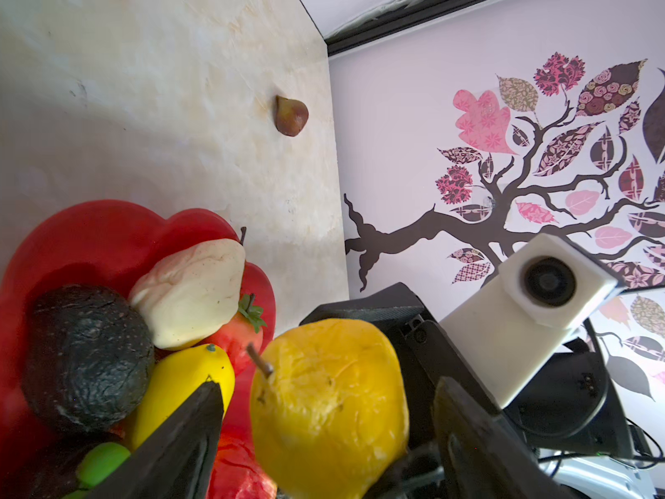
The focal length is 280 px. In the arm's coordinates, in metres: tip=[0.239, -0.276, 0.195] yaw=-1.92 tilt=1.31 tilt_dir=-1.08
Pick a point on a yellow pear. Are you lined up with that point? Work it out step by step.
Yellow pear: at (328, 408)
Going straight down, the gripper lands at: (89, 380)
Error right in the picture ~ -0.014 m (measured in the arm's xy plane; from this camera angle, the point appears right of the landing spot)
Error up in the picture ~ -0.001 m
Picture right, in the arm's axes = (cos(yaw), sin(yaw)) = (cos(-1.92), sin(-1.92)) = (-0.342, -0.940)
Picture up, in the arm's axes = (-sin(yaw), cos(yaw)) = (0.940, -0.342)
Move = error right * picture right + error up * picture up = -0.014 * (-0.342, -0.940) + (-0.001) * (0.940, -0.342) = (0.004, 0.014) m
Target = tip + move = (0.239, -0.276) + (0.004, 0.014) = (0.243, -0.262) m
Distance to move = sqrt(0.004**2 + 0.014**2) = 0.015 m
Lined up (within 0.02 m)? 0.015 < 0.02, so yes
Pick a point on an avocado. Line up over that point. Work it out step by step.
Avocado: at (89, 361)
Going straight down, the gripper lands at: (89, 380)
Error right in the picture ~ -0.001 m
Error up in the picture ~ 0.008 m
Picture right, in the arm's axes = (cos(yaw), sin(yaw)) = (cos(-1.92), sin(-1.92)) = (-0.342, -0.940)
Picture up, in the arm's axes = (-sin(yaw), cos(yaw)) = (0.940, -0.342)
Move = error right * picture right + error up * picture up = -0.001 * (-0.342, -0.940) + 0.008 * (0.940, -0.342) = (0.008, -0.002) m
Target = tip + move = (0.239, -0.276) + (0.008, -0.002) = (0.247, -0.278) m
Distance to move = sqrt(0.008**2 + (-0.002)**2) = 0.008 m
Lined up before moving (within 0.02 m)? 0.008 < 0.02, so yes
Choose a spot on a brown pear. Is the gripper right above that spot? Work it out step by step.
Brown pear: at (292, 115)
Going straight down, the gripper lands at: (89, 380)
Error right in the picture ~ 0.194 m
Error up in the picture ~ 0.318 m
Picture right, in the arm's axes = (cos(yaw), sin(yaw)) = (cos(-1.92), sin(-1.92)) = (-0.342, -0.940)
Picture up, in the arm's axes = (-sin(yaw), cos(yaw)) = (0.940, -0.342)
Move = error right * picture right + error up * picture up = 0.194 * (-0.342, -0.940) + 0.318 * (0.940, -0.342) = (0.233, -0.291) m
Target = tip + move = (0.239, -0.276) + (0.233, -0.291) = (0.472, -0.567) m
Distance to move = sqrt(0.233**2 + (-0.291)**2) = 0.373 m
Lined up (within 0.02 m)? 0.373 >= 0.02, so no
